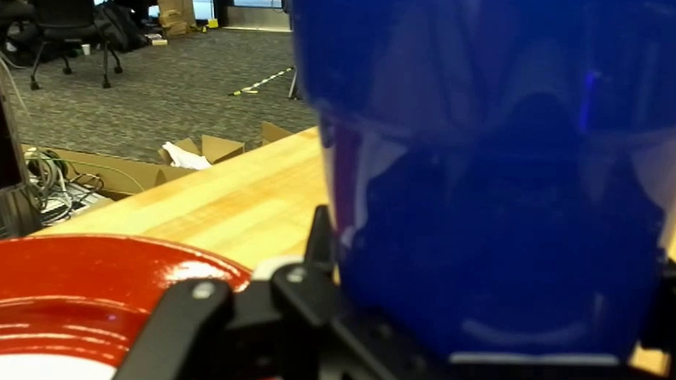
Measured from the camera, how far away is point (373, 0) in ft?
0.25

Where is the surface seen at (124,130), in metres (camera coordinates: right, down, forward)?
(-1.326, -0.370, 3.423)

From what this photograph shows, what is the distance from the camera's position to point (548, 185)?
83 mm

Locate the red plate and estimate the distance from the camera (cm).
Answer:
(83, 266), 23.5 cm

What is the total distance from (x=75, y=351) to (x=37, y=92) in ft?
15.52

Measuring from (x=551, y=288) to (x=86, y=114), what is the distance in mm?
4064

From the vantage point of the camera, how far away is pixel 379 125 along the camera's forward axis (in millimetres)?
86

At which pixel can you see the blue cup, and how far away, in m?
[523,90], 0.074 m

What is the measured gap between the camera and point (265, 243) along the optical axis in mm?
299

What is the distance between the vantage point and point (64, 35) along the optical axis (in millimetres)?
4427

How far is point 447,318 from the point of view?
0.10 m

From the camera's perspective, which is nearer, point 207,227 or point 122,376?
point 122,376

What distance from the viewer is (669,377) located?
80 millimetres

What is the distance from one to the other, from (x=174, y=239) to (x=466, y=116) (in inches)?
9.93

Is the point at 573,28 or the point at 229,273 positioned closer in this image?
the point at 573,28

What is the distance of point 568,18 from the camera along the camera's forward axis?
0.07 metres

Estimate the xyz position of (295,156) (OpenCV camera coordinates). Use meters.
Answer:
(-0.032, -0.026, 0.419)

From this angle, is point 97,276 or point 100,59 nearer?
point 97,276

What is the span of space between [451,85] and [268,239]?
23.6 cm
